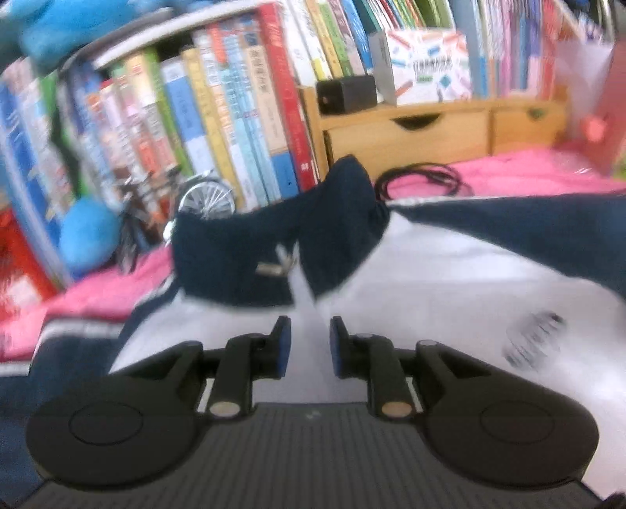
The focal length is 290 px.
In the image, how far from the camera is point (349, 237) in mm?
209

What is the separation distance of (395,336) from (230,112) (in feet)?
0.888

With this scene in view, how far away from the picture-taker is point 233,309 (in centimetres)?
19.5

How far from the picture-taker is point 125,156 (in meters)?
0.256

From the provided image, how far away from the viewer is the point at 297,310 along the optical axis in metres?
0.187

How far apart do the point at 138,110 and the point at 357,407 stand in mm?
323

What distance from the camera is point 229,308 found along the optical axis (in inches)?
7.72

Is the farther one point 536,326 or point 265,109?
point 265,109

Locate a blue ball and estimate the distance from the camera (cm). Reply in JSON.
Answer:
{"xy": [86, 231], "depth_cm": 22.2}

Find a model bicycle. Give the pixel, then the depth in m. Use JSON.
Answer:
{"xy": [187, 199], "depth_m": 0.290}

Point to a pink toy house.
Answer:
(603, 117)

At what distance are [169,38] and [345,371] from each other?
1.079 ft

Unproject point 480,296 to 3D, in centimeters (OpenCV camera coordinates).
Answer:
(10.5, 2.6, 16.0)

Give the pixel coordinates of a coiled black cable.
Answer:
(423, 180)

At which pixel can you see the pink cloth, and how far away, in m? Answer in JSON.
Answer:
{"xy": [527, 172], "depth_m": 0.295}

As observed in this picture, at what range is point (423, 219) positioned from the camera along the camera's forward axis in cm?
22.2

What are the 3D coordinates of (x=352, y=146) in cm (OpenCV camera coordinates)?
(4.2, -11.4, 29.2)

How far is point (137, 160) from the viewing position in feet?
0.869

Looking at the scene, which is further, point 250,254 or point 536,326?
point 250,254

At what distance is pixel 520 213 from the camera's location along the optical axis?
0.211 m

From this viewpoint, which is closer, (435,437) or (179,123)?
(435,437)

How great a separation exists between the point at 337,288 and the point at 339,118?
18.4cm
